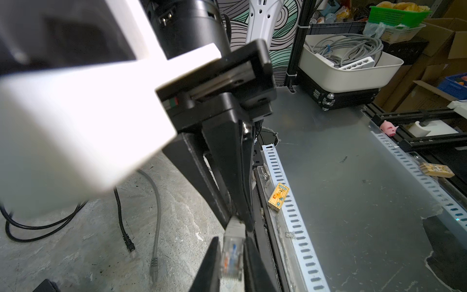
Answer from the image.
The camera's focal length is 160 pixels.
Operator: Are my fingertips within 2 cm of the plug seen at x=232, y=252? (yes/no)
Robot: yes
